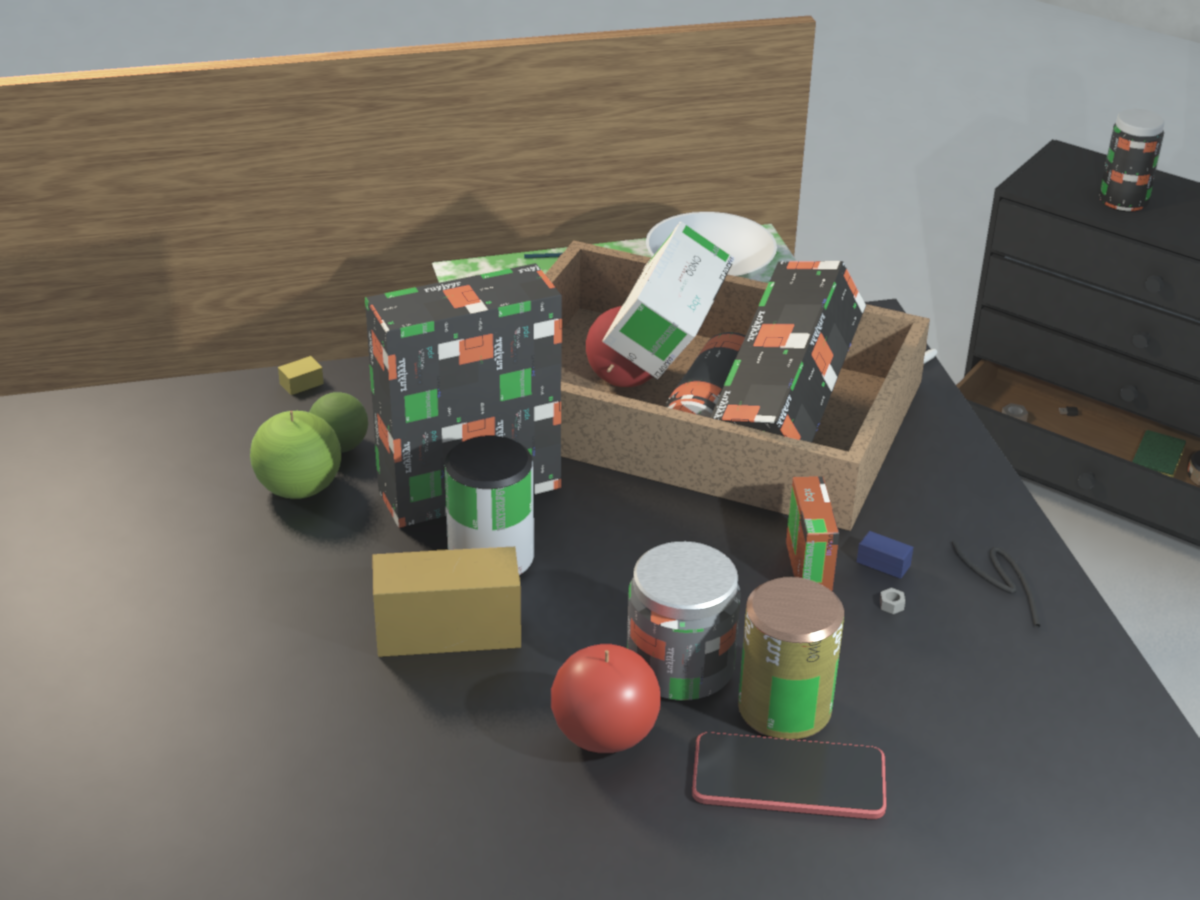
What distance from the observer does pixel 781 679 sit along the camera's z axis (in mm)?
1359

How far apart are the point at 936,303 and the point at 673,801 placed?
8.129ft

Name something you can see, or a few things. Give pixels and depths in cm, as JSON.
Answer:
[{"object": "block", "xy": [884, 554], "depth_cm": 155.3}]

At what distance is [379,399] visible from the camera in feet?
5.109

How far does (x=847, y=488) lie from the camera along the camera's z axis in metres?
1.585

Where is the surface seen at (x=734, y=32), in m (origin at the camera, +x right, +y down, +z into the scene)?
(0.157, -0.489, 2.098)

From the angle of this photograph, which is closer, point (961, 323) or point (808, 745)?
point (808, 745)

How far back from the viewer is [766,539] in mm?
1600

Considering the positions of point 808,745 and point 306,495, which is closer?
point 808,745

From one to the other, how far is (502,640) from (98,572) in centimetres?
36.4

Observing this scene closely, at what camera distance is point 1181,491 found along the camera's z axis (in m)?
2.853

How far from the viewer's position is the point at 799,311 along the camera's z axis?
65.06 inches

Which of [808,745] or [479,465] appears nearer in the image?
[808,745]

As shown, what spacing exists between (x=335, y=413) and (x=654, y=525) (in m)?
0.314

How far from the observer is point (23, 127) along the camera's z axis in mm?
1970

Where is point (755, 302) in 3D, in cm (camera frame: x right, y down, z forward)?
(15.7, -14.9, 181.3)

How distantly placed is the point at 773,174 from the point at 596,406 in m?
0.689

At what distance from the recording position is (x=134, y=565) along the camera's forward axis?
61.26 inches
